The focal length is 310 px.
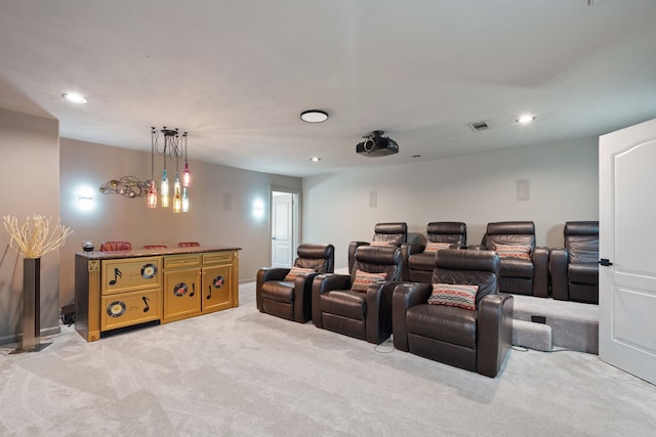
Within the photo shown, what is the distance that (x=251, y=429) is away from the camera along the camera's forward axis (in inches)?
76.3

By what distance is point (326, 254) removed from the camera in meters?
4.63

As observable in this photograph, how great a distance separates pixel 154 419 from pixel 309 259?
296 cm

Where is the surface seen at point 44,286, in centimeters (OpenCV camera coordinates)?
(-329, 79, 356)

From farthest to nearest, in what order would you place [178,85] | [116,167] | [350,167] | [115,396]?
[350,167] > [116,167] > [178,85] > [115,396]

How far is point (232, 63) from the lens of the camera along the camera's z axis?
2.40 metres

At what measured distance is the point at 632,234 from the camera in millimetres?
2635

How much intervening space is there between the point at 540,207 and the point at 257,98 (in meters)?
4.68

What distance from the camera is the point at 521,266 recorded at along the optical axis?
13.8 ft

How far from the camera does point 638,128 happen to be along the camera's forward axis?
265cm

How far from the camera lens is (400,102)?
3.17 m

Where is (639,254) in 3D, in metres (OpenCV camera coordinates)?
(2.62, 0.30, 2.58)

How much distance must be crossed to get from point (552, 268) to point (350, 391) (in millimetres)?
3290

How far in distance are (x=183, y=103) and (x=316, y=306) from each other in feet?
8.96

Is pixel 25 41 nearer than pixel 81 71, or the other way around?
pixel 25 41

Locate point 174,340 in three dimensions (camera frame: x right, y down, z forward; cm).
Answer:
(-170, 135, 341)

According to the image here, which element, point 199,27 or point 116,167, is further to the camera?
point 116,167

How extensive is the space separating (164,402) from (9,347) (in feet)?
7.76

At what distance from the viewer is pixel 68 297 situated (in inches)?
177

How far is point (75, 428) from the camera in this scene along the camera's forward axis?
1940 millimetres

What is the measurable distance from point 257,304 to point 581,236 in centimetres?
471

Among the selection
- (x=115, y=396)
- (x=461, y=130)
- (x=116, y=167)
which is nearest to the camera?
(x=115, y=396)

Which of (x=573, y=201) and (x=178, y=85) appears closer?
(x=178, y=85)
